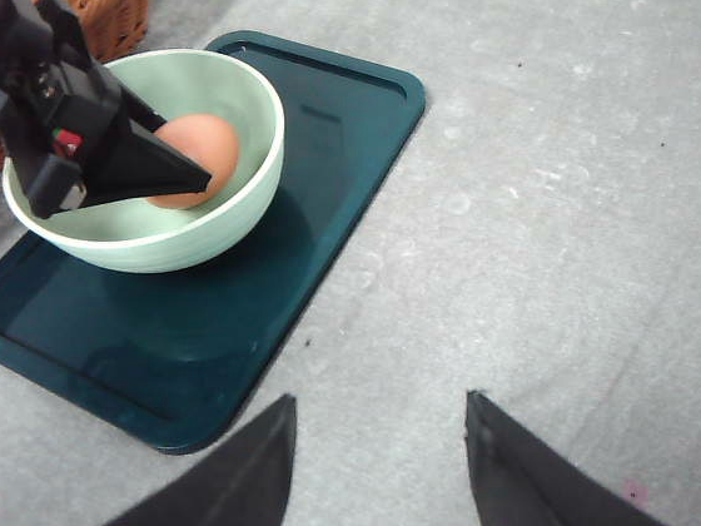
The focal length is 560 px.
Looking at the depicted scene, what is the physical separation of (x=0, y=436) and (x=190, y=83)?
0.202 metres

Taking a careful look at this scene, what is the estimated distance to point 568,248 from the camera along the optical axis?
29.8 cm

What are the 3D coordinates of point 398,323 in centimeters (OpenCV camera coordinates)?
(2.4, 3.1, 28.3)

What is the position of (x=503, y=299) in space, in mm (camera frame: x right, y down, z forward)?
(78, 19, 285)

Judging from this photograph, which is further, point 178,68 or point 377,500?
point 178,68

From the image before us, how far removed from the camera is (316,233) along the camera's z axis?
1.027 ft

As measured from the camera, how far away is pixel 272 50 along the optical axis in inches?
15.87

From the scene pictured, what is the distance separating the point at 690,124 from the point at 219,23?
0.333 metres

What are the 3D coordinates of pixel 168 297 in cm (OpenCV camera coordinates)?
(-9.4, 1.8, 30.0)

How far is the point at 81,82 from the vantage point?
0.725 feet

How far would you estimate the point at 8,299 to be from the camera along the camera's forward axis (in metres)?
0.308

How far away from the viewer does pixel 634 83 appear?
362mm

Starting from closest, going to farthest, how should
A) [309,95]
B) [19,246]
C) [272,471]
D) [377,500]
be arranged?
[272,471] < [377,500] < [19,246] < [309,95]

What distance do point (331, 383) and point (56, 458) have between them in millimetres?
127

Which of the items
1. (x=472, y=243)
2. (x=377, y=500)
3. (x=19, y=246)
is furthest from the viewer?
(x=19, y=246)

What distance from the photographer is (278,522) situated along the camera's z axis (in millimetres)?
107

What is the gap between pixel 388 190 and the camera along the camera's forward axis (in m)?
0.331

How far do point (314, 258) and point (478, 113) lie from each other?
0.149m

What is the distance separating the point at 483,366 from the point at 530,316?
0.037 metres

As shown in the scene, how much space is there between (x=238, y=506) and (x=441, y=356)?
19.6cm

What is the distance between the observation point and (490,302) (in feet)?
0.934

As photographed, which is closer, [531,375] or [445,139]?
[531,375]

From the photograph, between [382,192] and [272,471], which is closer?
[272,471]
